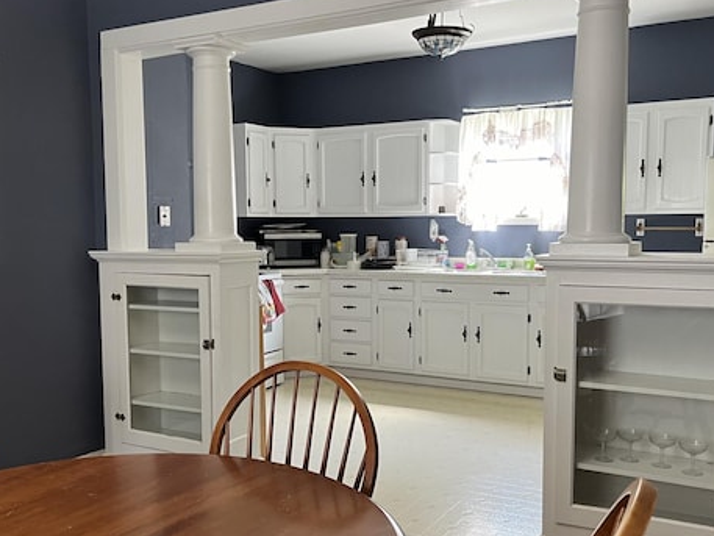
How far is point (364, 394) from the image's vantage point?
18.8 feet

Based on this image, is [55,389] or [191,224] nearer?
[55,389]

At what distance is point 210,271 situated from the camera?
352 centimetres

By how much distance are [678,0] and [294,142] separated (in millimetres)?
3255

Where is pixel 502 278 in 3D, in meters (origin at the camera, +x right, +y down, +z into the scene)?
(1.07, 0.08, 5.59)

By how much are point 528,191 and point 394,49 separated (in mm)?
1638

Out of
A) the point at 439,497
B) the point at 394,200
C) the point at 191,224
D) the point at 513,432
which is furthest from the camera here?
the point at 394,200

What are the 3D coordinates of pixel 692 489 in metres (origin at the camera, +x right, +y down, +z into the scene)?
(1.16, 0.77, 2.61)

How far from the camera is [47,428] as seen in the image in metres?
3.72

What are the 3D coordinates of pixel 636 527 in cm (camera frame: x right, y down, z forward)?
(35, 32, 94)

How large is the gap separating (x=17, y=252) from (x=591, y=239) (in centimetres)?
259

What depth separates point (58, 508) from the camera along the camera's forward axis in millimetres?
1494

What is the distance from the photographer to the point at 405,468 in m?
3.98

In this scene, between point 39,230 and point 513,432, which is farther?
point 513,432

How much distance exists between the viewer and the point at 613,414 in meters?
2.77

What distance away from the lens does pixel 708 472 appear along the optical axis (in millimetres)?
2591

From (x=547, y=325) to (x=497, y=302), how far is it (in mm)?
2925

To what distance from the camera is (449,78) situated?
6.53 m

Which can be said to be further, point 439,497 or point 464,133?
point 464,133

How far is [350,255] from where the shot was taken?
22.2 feet

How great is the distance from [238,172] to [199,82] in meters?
2.86

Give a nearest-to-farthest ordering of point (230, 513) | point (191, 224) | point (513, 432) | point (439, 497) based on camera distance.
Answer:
point (230, 513) → point (439, 497) → point (513, 432) → point (191, 224)

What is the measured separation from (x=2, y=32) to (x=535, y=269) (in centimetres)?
402
